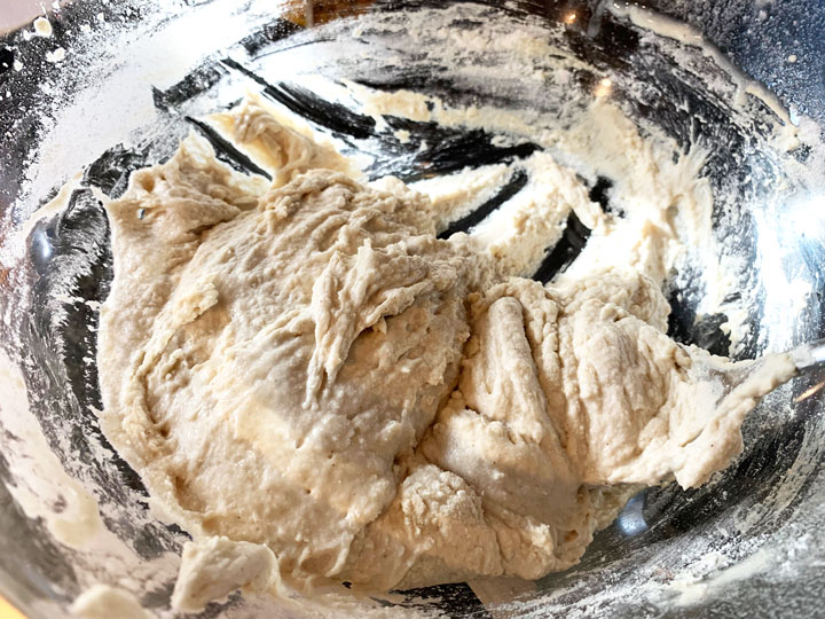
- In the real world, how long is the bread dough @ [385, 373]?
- 7.9 in.
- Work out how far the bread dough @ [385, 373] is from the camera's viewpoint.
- 9.1 in.
